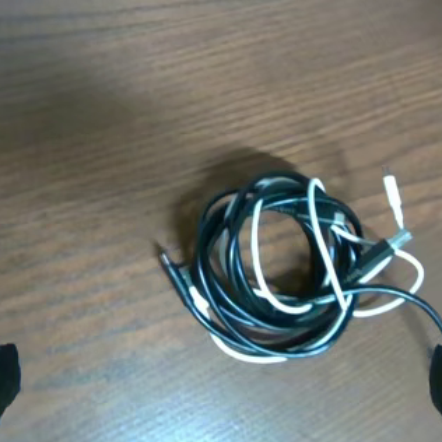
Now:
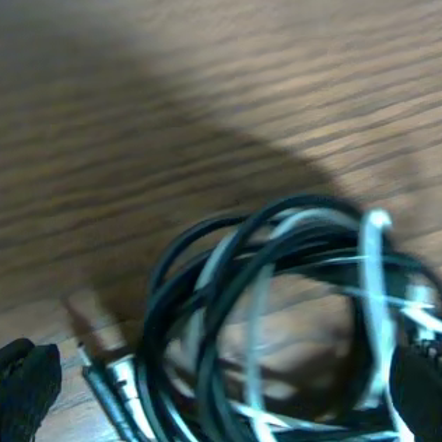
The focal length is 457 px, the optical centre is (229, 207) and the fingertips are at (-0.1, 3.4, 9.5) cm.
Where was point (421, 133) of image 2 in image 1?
[347, 141]
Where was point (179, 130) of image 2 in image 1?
[203, 143]
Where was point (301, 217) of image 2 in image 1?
[272, 181]
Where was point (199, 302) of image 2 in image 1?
[225, 225]
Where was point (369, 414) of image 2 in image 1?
[324, 289]
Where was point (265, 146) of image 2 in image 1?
[253, 150]
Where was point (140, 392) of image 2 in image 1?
[197, 282]
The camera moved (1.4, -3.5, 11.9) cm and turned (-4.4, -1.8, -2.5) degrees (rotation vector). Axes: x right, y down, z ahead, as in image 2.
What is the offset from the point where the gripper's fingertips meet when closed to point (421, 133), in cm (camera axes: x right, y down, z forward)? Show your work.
Match in image 1: (347, 141)
Lens distortion: small
Corrected for the turn = (347, 141) rotated by (4.4, 1.8, 2.5) degrees = (368, 110)
Disparity in x = 368 - 421 = -53 px
Pixels from centre = 368 - 229 = 139 px
Depth = (focal length * move right - pixels from centre * move ahead) / disparity = (457 * 1.4 - 139 * 11.9) / (-53) = (639.8 - 1654.1) / (-53) = -1014.3 / (-53) = 19.1 cm
Right of the camera = (x - centre x) * depth / focal length = (421 - 229) * 19.1 / 457 = 8.0 cm
Down from the camera = (y - centre y) * depth / focal length = (133 - 207) * 19.1 / 457 = -3.1 cm
Offset = (right, down, depth) - fingertips = (8.0, -3.1, 19.1) - (-0.1, 3.4, 9.5) = (8.1, -6.5, 9.6) cm
Would the fingertips close on that exact spot? no
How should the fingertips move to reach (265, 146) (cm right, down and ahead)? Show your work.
Match in image 1: (253, 150)
Lens distortion: small
Corrected for the turn = (253, 150) rotated by (4.4, 1.8, 2.5) degrees = (271, 115)
Disparity in y = 115 - 146 = -31 px
Pixels from centre = 115 - 207 = -92 px
Depth = (focal length * move down - pixels from centre * move ahead) / disparity = (457 * (-3.5) - (-92) * 11.9) / (-31) = (-1599.5 - (-1094.8)) / (-31) = -504.7 / (-31) = 16.3 cm
Right of the camera = (x - centre x) * depth / focal length = (265 - 229) * 16.3 / 457 = 1.3 cm
Down from the camera = (y - centre y) * depth / focal length = (146 - 207) * 16.3 / 457 = -2.2 cm
Offset = (right, down, depth) - fingertips = (1.3, -2.2, 16.3) - (-0.1, 3.4, 9.5) = (1.4, -5.6, 6.8) cm
Would the fingertips close on that exact spot? no
